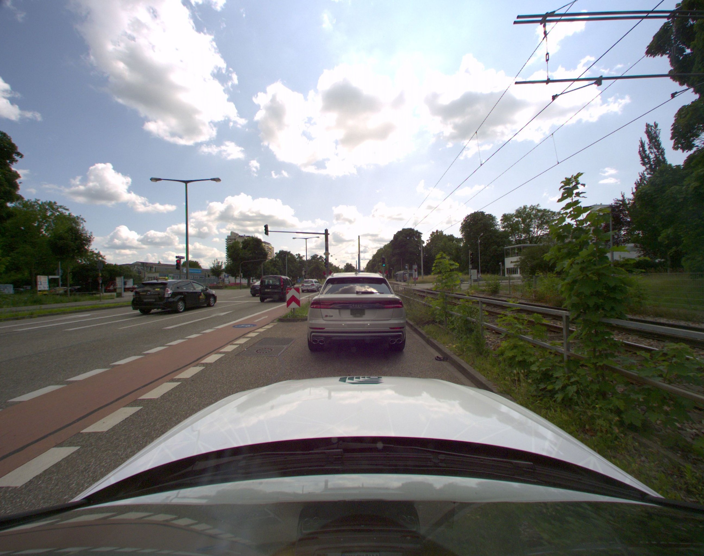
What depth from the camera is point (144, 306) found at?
1120cm

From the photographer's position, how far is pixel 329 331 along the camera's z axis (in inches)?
187

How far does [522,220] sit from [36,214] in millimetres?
107334

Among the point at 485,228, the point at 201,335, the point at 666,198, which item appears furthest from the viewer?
the point at 485,228

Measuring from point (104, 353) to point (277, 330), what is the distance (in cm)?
370

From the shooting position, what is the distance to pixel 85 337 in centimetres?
715

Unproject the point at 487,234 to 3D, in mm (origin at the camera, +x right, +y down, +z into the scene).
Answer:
(32434, -10145, 65401)

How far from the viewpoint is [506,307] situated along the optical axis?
4176mm

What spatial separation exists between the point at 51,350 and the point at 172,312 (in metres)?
6.18

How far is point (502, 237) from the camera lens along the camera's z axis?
6837 cm

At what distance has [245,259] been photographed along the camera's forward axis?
5800 centimetres

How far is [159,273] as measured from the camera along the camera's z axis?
65.0 m

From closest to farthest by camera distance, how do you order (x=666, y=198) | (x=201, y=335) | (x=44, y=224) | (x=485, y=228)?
1. (x=201, y=335)
2. (x=666, y=198)
3. (x=44, y=224)
4. (x=485, y=228)

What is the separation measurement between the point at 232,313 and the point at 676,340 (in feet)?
45.3

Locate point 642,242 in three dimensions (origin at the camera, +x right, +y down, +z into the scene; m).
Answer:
(19.30, -2.27, 17.82)

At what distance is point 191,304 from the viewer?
13.1m

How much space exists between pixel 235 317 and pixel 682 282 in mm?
19775

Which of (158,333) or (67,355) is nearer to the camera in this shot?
(67,355)

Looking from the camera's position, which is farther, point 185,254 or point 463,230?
point 463,230

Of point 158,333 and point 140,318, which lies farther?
point 140,318

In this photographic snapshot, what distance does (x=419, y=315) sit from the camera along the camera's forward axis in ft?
26.5

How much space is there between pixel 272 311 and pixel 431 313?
780 centimetres

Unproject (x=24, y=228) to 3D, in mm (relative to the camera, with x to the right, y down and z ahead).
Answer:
(-56534, -8112, 44723)
